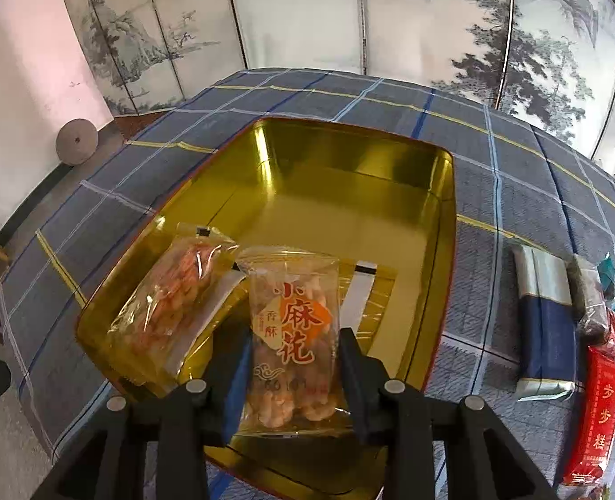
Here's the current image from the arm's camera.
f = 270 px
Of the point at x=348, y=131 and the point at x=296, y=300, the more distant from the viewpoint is the point at x=348, y=131.
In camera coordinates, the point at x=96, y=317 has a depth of 0.123 m.
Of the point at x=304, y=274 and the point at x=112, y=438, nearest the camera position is the point at x=112, y=438.
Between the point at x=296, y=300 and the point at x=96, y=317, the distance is 0.122 m.
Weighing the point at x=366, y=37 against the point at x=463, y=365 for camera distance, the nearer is the point at x=463, y=365.
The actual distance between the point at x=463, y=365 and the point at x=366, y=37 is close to 1.019 m.
